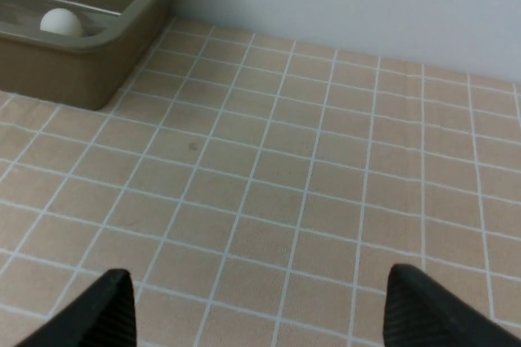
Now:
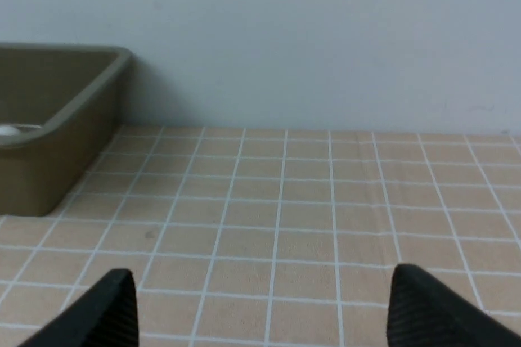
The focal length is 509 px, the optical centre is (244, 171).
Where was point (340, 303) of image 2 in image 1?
[360, 243]
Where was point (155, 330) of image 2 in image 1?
[194, 242]
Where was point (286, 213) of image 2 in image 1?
[323, 144]
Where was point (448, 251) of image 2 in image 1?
[469, 208]
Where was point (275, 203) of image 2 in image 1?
[314, 131]
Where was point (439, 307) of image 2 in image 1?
on the gripper
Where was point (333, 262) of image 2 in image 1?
[360, 202]
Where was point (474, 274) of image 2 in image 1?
[488, 234]
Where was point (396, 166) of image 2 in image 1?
[439, 108]
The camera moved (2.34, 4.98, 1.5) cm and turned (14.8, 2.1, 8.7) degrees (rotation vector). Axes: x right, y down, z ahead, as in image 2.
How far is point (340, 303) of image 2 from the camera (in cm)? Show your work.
Same point in image 1: (360, 243)
Lens distortion: small
With the camera's turn undone = (360, 243) rotated by (-14.8, -2.1, -8.7) degrees = (368, 365)
Shift in y = 365 − 303 = 62 px
Pixels from centre = 365 − 171 = 194 px
Depth = (focal length × move down − pixels from centre × move ahead) / shift = (509 × 4.98 − 194 × 1.5) / 62 = (2534.82 − 291) / 62 = 2243.82 / 62 = 36.2 cm
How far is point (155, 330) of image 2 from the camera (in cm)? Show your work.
Same point in image 1: (194, 242)
Lens distortion: small
With the camera's turn undone = (194, 242) rotated by (-14.8, -2.1, -8.7) degrees = (193, 394)
Shift in y = 394 − 330 = 64 px
Pixels from centre = 394 − 171 = 223 px
Depth = (focal length × move down − pixels from centre × move ahead) / shift = (509 × 4.98 − 223 × 1.5) / 64 = (2534.82 − 334.5) / 64 = 2200.32 / 64 = 34.4 cm
